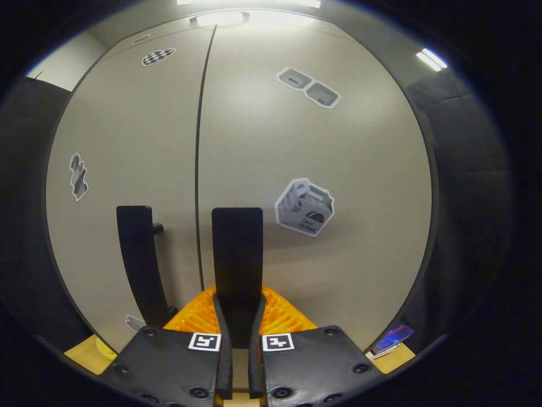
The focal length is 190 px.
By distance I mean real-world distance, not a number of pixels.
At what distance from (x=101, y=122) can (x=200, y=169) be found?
0.466ft

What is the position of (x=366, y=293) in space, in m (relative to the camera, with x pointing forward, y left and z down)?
(0.153, -0.107, 0.105)

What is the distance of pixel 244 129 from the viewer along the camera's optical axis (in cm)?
13.1

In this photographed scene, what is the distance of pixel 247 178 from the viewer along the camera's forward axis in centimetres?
13.3

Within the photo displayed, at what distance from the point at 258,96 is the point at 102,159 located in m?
0.162

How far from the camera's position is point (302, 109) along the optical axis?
13.8cm

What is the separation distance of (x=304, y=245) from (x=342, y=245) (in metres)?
0.036

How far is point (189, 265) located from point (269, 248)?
0.220 ft

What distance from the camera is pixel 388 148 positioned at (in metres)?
0.150

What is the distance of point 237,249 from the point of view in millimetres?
98

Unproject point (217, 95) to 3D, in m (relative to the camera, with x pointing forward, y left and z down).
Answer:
(0.127, 0.041, -0.108)

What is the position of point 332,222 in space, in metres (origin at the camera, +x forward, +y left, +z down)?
(0.142, -0.050, 0.017)

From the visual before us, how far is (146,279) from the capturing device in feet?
0.287

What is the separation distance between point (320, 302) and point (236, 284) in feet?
0.321

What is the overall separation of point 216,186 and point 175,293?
0.373 ft

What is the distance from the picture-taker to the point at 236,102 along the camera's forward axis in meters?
0.130

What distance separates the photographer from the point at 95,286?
4.47 inches

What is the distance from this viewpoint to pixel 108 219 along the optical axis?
0.117 m
